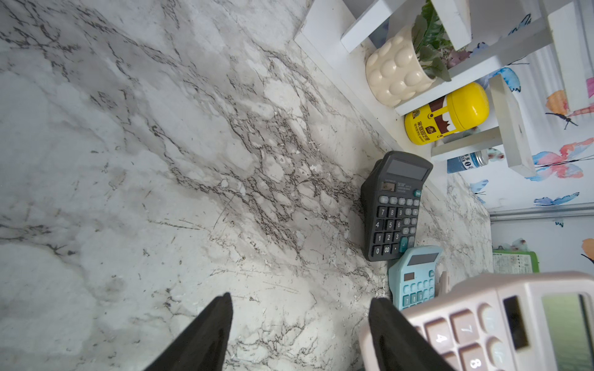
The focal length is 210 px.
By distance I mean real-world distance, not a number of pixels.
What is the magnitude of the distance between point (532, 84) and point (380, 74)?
1.106ft

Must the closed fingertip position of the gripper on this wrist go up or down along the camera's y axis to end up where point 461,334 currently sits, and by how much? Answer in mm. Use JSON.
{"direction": "down", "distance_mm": 25}

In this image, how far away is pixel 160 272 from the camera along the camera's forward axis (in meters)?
0.168

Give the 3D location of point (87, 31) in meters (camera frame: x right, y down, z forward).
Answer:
(-0.169, -0.118, 0.166)

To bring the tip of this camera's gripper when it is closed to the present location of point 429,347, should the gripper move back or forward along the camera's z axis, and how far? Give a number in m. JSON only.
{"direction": "back", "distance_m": 0.032}

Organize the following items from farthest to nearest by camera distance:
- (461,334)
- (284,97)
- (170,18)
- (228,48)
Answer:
(284,97) > (228,48) > (170,18) > (461,334)

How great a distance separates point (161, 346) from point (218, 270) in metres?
0.063

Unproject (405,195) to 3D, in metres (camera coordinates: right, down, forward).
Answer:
(0.161, 0.009, 0.317)

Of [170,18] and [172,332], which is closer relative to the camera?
[172,332]

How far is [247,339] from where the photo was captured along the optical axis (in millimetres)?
198

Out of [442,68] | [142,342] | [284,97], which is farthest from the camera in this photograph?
[442,68]

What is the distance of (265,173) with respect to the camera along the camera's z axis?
0.782ft

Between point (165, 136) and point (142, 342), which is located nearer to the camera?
point (142, 342)

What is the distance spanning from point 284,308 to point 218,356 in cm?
15.0

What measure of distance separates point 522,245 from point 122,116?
1067mm

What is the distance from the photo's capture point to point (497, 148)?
1.783ft

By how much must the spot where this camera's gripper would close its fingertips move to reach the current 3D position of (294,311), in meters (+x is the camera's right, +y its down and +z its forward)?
(-0.006, 0.077, 0.136)

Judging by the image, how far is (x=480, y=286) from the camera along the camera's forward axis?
0.398ft

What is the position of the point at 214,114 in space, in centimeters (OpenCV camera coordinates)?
(-8.8, -7.2, 21.5)

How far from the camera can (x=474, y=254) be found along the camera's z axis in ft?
1.931

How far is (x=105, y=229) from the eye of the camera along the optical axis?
153 millimetres

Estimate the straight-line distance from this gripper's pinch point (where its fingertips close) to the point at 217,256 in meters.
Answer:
0.126

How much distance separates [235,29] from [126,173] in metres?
0.194

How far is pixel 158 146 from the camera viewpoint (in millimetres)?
181

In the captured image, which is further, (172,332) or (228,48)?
(228,48)

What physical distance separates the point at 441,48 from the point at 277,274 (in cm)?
39.9

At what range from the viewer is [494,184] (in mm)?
645
